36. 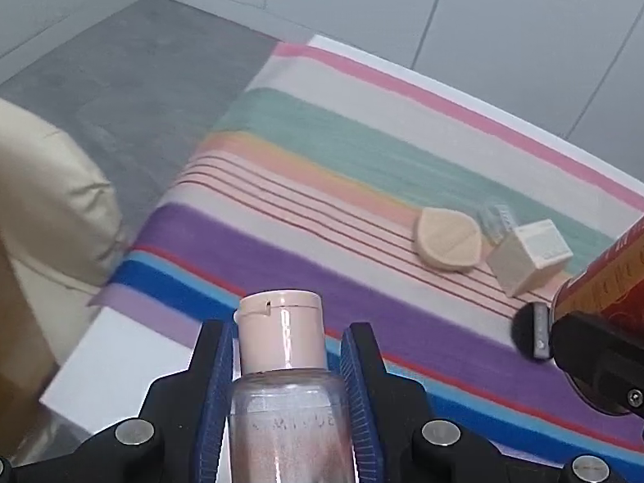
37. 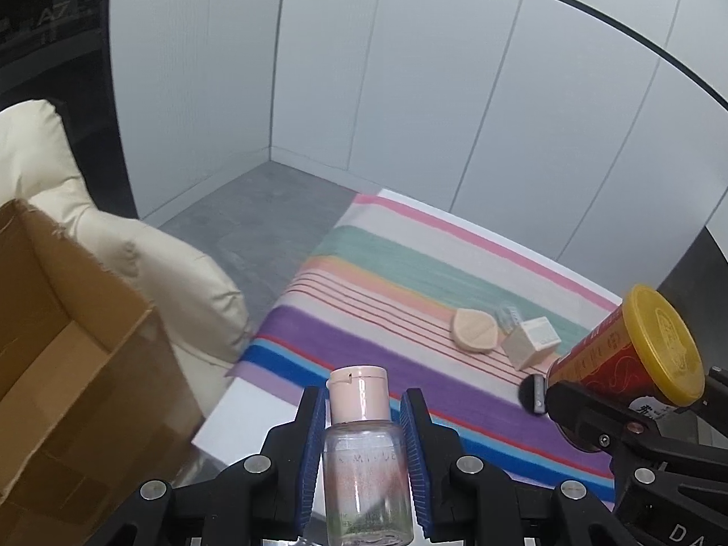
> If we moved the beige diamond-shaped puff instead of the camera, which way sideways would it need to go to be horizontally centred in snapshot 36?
Left.
